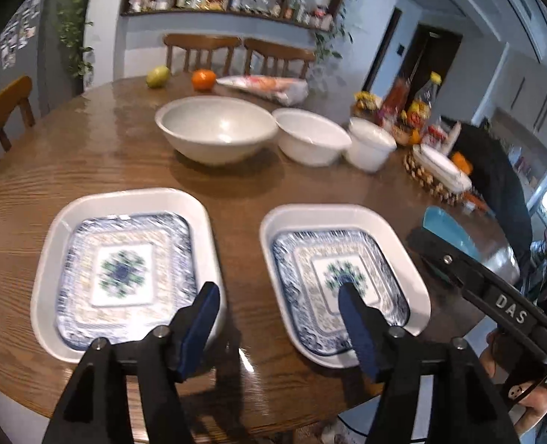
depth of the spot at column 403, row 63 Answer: About 97.2 in.
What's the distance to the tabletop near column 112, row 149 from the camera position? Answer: About 9.8 in.
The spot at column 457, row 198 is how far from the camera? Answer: Close to 14.0 in.
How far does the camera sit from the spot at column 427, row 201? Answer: About 13.7 in from the camera.
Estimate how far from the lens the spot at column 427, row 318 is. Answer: Roughly 6.1 in.
